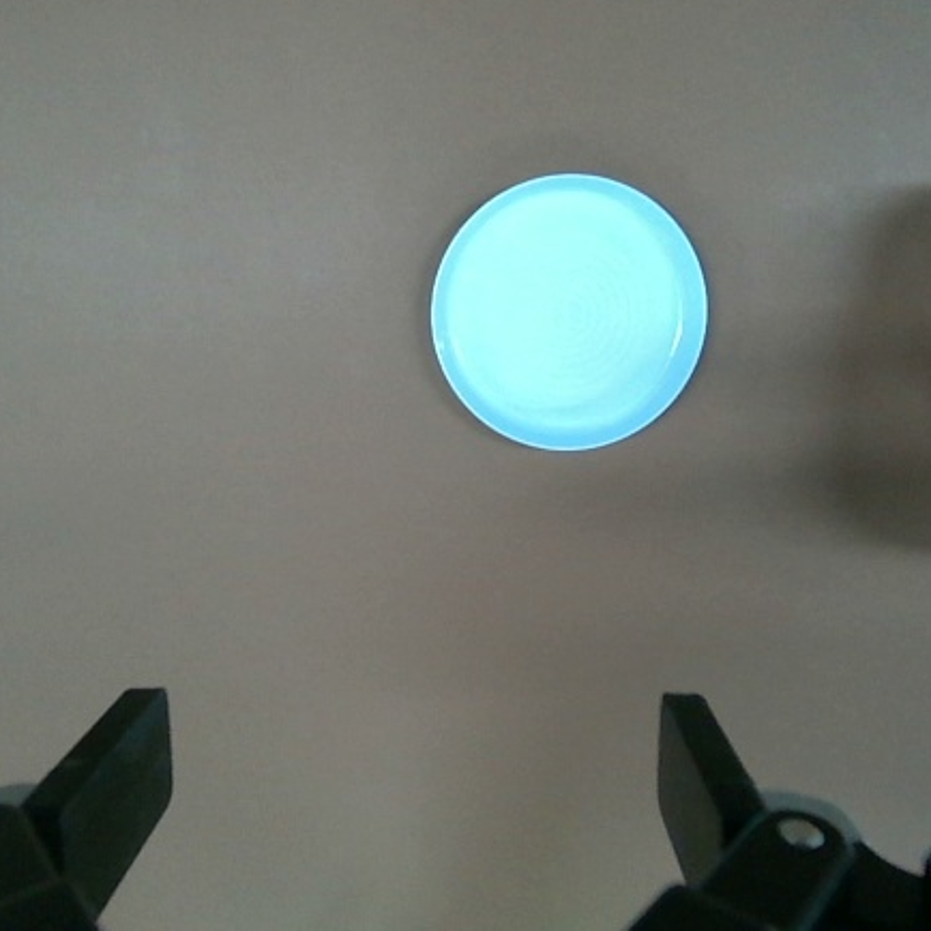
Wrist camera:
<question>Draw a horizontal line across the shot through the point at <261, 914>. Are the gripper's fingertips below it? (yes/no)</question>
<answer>no</answer>
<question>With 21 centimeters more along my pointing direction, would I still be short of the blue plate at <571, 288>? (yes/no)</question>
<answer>yes</answer>
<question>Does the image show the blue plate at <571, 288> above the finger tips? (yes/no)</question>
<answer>yes</answer>
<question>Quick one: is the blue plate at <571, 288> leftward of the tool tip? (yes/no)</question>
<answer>no</answer>
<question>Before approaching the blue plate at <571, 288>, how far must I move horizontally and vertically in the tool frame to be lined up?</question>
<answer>right by 8.3 centimeters, then up by 12.0 centimeters</answer>
